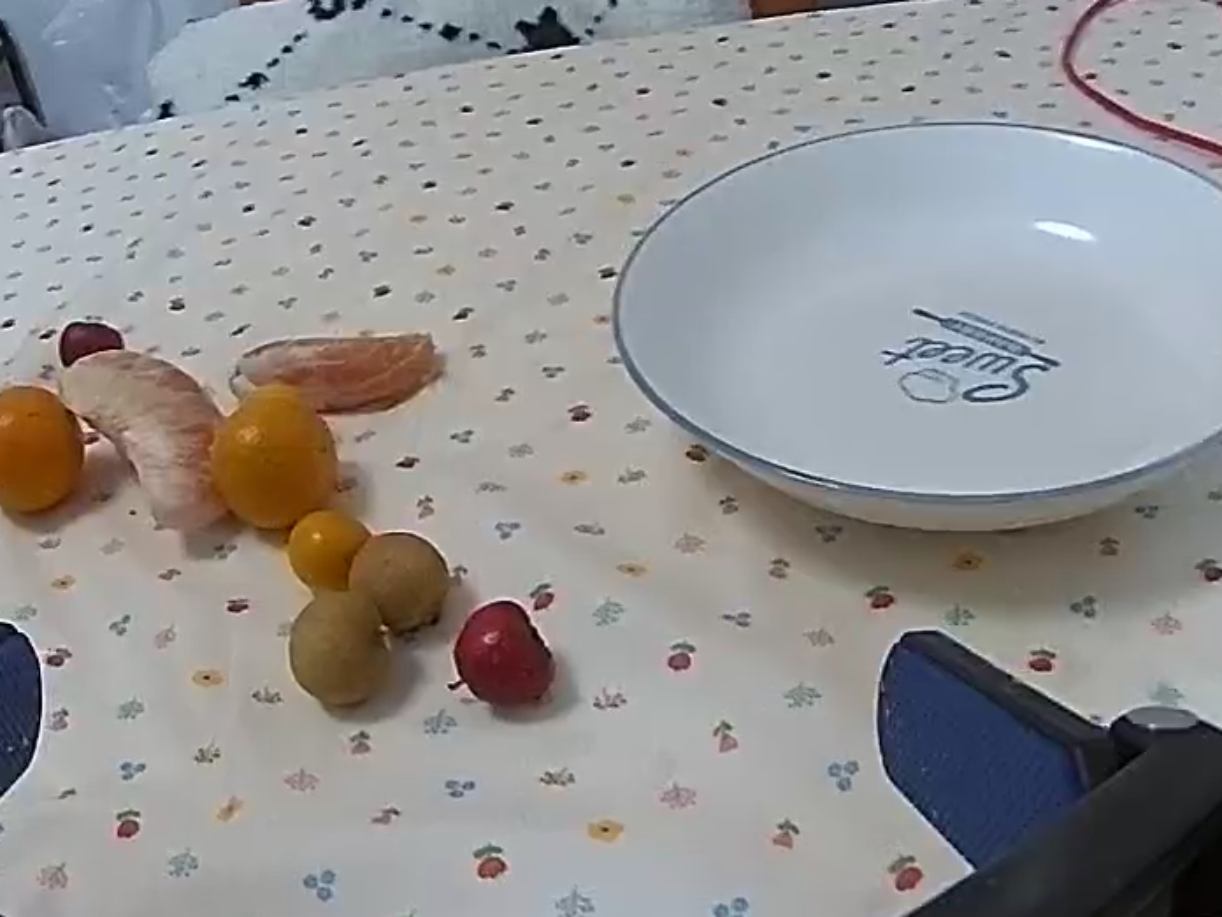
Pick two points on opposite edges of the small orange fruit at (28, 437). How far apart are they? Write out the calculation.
Actual size ≈ 4.3 cm
Edge pixels: (28, 387), (28, 515)
Apparent size = 515 - 387 = 128 px
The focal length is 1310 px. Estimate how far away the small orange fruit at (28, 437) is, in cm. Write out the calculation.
Depth = focal length · actual size / apparent size = 1310 · 4.3 / 128 = 44.0 cm
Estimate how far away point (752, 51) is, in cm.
65.8
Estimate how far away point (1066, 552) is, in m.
0.315
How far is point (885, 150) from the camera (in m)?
0.453
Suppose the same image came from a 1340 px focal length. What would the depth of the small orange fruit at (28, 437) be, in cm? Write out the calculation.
Depth = focal length · actual size / apparent size = 1340 · 4.3 / 128 = 45.0 cm
